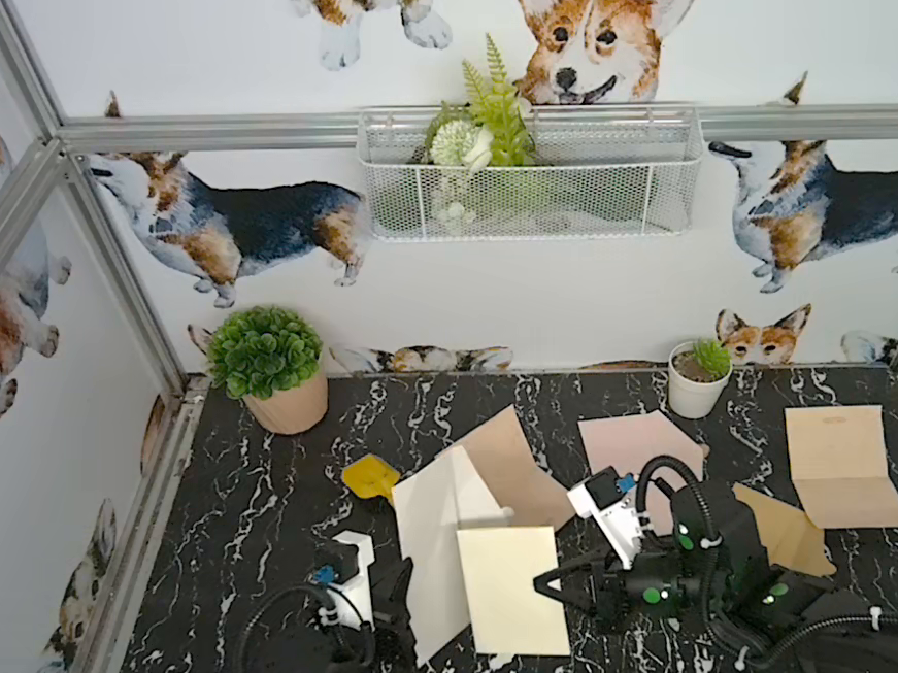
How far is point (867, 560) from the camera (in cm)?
102.4
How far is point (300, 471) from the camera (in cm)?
112.6
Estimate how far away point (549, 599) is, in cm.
77.8
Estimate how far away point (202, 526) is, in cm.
106.3
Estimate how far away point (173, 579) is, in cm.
101.1
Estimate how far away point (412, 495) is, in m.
0.799
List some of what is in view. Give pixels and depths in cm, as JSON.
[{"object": "green plant in terracotta pot", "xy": [267, 359], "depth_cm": 103.6}, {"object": "small plant in white pot", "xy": [699, 369], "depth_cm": 113.1}]
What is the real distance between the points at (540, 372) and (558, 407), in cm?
9.0
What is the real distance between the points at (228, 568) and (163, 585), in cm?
8.3
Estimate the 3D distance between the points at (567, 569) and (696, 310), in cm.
58.9
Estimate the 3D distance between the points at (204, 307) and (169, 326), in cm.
8.2
